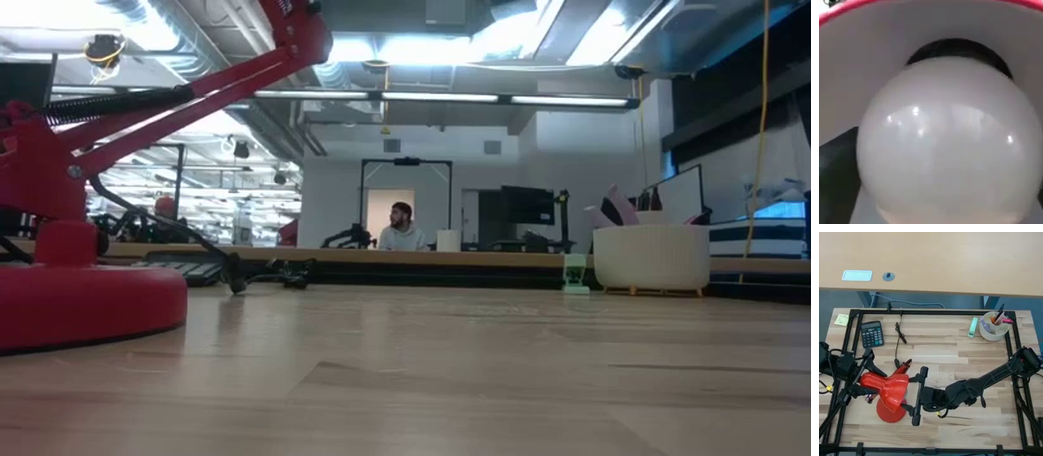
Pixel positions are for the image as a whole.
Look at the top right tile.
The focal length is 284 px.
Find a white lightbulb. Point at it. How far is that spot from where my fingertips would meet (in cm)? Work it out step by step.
Where the fingertips would meet: at (944, 144), depth ≈ 10.9 cm
White lightbulb: at (950, 150), depth ≈ 6.8 cm
Ahead = object depth − fingertip depth = 6.8 − 10.9 = -4.1 cm
Right of the fingertips ≈ -0.2 cm
Down from the fingertips ≈ -0.5 cm
Total distance = √(ahead² + right² + down²) = √((-4.1)² + (-0.2)² + (-0.5)²) = 4.1 cm
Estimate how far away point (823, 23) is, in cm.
7.1
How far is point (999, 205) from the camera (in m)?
0.07
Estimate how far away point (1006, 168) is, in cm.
6.9
